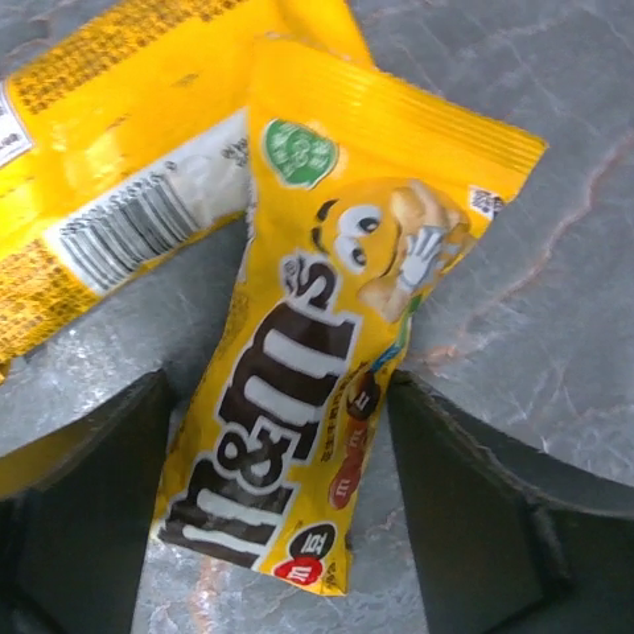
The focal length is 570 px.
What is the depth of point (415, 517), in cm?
11.7
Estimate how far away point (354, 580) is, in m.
0.162
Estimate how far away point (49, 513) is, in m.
0.072
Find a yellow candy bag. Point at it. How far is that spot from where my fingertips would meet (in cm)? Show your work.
Where the fingertips would meet: at (276, 383), depth ≈ 15.0 cm
Yellow candy bag: at (388, 171), depth ≈ 11.2 cm
Forward = object depth - fingertip depth = 11.2 - 15.0 = -3.8 cm
Right of the fingertips ≈ 2.2 cm
Down from the fingertips ≈ -4.6 cm
Distance = √(forward² + right² + down²) = √((-3.8)² + 2.2² + (-4.6)²) = 6.4 cm
